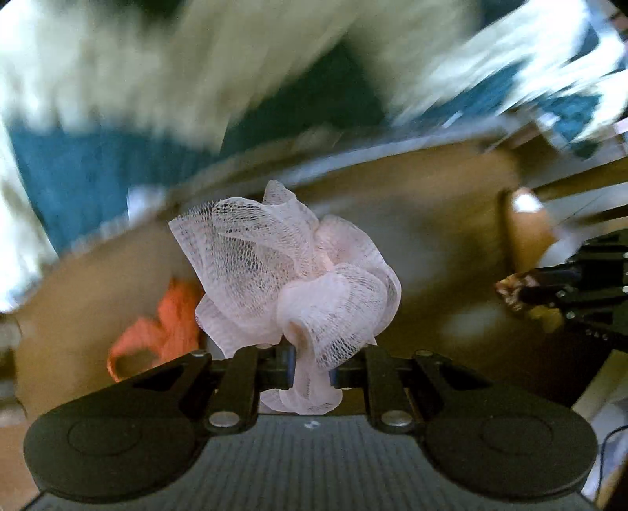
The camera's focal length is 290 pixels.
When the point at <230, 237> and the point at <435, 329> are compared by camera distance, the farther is the point at <435, 329>.
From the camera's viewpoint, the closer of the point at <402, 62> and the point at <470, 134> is the point at <402, 62>.
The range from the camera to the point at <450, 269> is 46.3 centimeters.
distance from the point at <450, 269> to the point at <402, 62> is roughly 41.3 centimeters
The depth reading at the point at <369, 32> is 9.0 centimeters.
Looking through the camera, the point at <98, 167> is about 11.0 centimeters away.
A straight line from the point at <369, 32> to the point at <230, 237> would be 10.8 centimeters long.
